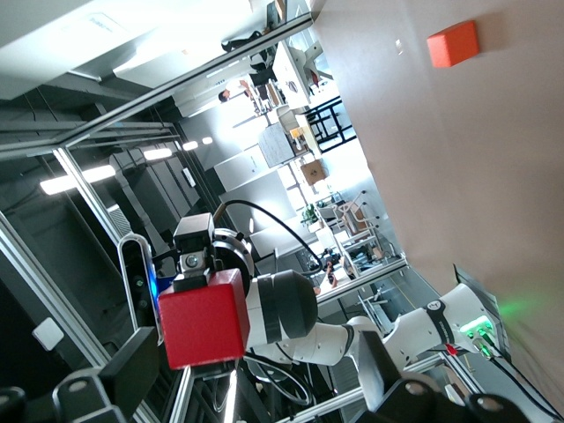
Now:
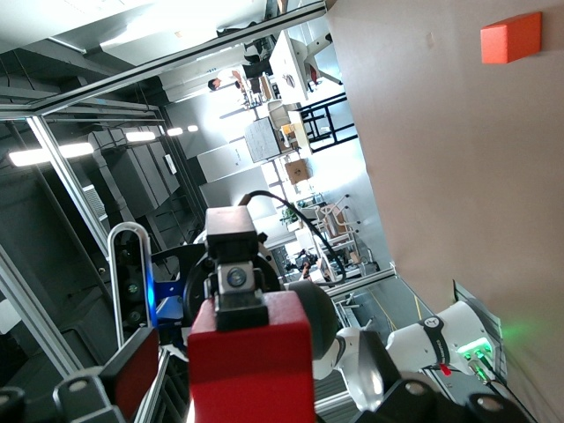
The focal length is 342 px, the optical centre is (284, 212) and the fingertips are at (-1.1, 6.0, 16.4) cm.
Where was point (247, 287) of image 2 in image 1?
[198, 266]
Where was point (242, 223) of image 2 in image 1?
[200, 225]
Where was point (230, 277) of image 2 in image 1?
[188, 261]
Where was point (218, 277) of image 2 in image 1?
[180, 262]
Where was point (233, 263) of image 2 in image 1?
[191, 252]
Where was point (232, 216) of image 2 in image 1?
[196, 221]
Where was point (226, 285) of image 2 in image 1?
[185, 267]
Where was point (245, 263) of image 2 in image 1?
[199, 251]
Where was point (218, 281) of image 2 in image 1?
[180, 264]
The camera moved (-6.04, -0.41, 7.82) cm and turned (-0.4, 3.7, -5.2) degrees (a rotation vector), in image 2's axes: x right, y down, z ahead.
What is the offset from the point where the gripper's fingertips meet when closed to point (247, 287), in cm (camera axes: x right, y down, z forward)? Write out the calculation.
Match in image 1: (198, 266)
Lens distortion: small
Corrected for the turn = (198, 266) rotated by (0.4, -3.7, 5.2) degrees = (170, 255)
Shift in x = 170 - 247 = -77 px
Pixels from centre = 170 - 284 = -114 px
Depth = (focal length * move right - pixels from centre * move ahead) / shift = (342 * (-6.04) - (-114) * 7.82) / (-77) = (-2065.68 - (-891.48)) / (-77) = -1174.2 / (-77) = 15.2 cm
Right of the camera = (x - centre x) * depth / focal length = (247 - 284) * 15.2 / 342 = -1.6 cm
Down from the camera = (y - centre y) * depth / focal length = (287 - 212) * 15.2 / 342 = 3.3 cm
Offset = (right, down, depth) - fingertips = (-1.6, 3.3, 15.2) - (-1.1, 6.0, 16.4) = (-0.5, -2.7, -1.2) cm
Between the fingers? no
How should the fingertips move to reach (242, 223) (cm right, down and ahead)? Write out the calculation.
Match in image 1: (200, 225)
Lens distortion: small
Corrected for the turn = (200, 225) rotated by (0.4, -3.7, 5.2) degrees = (175, 214)
Shift in x = 175 - 242 = -67 px
Pixels from centre = 175 - 284 = -109 px
Depth = (focal length * move right - pixels from centre * move ahead) / shift = (342 * (-6.04) - (-109) * 7.82) / (-67) = (-2065.68 - (-852.38)) / (-67) = -1213.3 / (-67) = 18.1 cm
Right of the camera = (x - centre x) * depth / focal length = (242 - 284) * 18.1 / 342 = -2.2 cm
Down from the camera = (y - centre y) * depth / focal length = (223 - 212) * 18.1 / 342 = 0.6 cm
Offset = (right, down, depth) - fingertips = (-2.2, 0.6, 18.1) - (-1.1, 6.0, 16.4) = (-1.1, -5.4, 1.7) cm
Between the fingers? no
